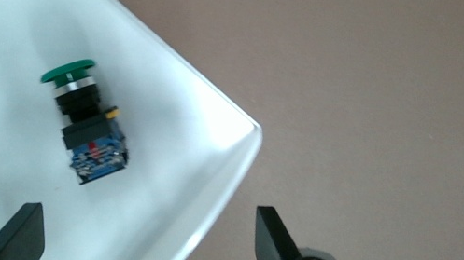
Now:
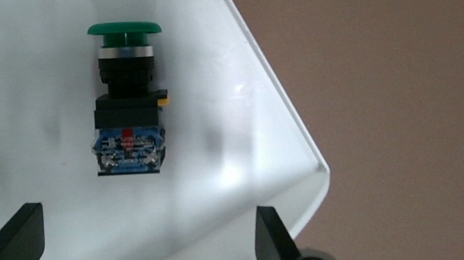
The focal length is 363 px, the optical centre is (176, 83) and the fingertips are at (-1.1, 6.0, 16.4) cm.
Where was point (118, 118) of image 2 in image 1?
[82, 137]
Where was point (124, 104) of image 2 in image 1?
[83, 125]
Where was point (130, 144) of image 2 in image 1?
[96, 154]
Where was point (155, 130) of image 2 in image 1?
[111, 137]
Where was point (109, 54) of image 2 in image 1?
[61, 92]
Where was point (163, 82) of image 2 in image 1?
[113, 100]
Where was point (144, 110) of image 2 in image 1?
[98, 124]
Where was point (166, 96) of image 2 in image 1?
[114, 109]
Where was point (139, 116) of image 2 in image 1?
[96, 130]
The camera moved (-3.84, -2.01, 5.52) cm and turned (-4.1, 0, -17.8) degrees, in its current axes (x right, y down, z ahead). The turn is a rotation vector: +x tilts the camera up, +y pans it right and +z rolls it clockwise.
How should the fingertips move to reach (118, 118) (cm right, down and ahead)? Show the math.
Same point in image 1: (82, 137)
Lens distortion: small
Corrected for the turn = (82, 137) rotated by (4.1, 0, 17.8) degrees = (75, 80)
Shift in x = 75 - 118 = -43 px
Pixels from centre = 75 - 176 = -101 px
Depth = (focal length × move right - pixels from centre × move ahead) / shift = (363 × (-3.84) - (-101) × 5.52) / (-43) = (-1393.92 - (-557.52)) / (-43) = -836.4 / (-43) = 19.5 cm
Right of the camera = (x - centre x) × depth / focal length = (118 - 176) × 19.5 / 363 = -3.1 cm
Down from the camera = (y - centre y) × depth / focal length = (118 - 83) × 19.5 / 363 = 1.9 cm
From the fingertips = (right, down, depth) - fingertips = (-3.1, 1.9, 19.5) - (-1.1, 6.0, 16.4) = (-2.0, -4.1, 3.1) cm
Would the fingertips close on that exact spot? no
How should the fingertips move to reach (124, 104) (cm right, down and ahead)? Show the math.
Same point in image 1: (83, 125)
Lens distortion: small
Corrected for the turn = (83, 125) rotated by (4.1, 0, 17.8) degrees = (79, 69)
Shift in x = 79 - 124 = -45 px
Pixels from centre = 79 - 176 = -97 px
Depth = (focal length × move right - pixels from centre × move ahead) / shift = (363 × (-3.84) - (-97) × 5.52) / (-45) = (-1393.92 - (-535.44)) / (-45) = -858.48 / (-45) = 19.1 cm
Right of the camera = (x - centre x) × depth / focal length = (124 - 176) × 19.1 / 363 = -2.7 cm
Down from the camera = (y - centre y) × depth / focal length = (104 - 83) × 19.1 / 363 = 1.1 cm
From the fingertips = (right, down, depth) - fingertips = (-2.7, 1.1, 19.1) - (-1.1, 6.0, 16.4) = (-1.6, -4.9, 2.7) cm
Would the fingertips close on that exact spot? no
